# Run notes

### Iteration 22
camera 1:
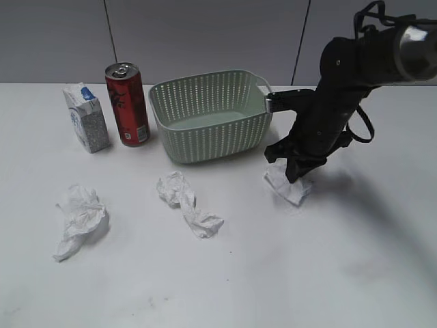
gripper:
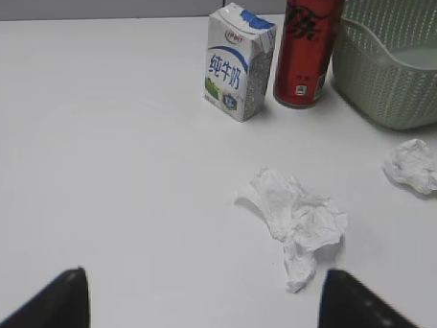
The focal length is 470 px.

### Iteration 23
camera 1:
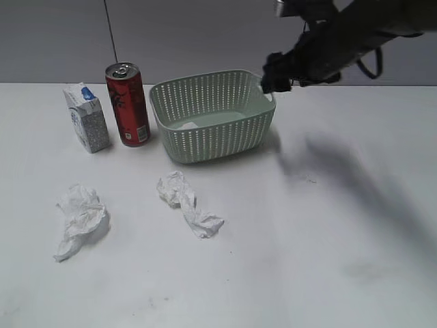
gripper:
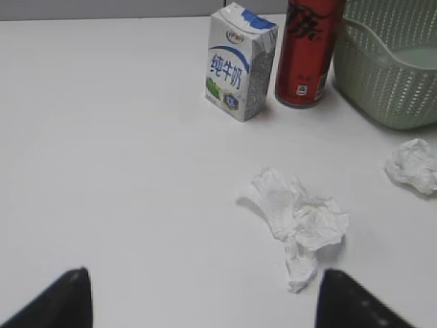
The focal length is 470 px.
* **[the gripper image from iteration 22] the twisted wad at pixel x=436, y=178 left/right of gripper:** Right
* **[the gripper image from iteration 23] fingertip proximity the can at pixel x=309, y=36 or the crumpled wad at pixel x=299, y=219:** The crumpled wad
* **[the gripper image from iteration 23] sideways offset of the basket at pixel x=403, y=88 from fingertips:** Right: 0.20 metres
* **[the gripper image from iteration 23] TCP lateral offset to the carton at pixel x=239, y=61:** Right: 0.04 metres
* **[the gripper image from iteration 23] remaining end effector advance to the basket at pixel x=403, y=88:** 0.37 metres
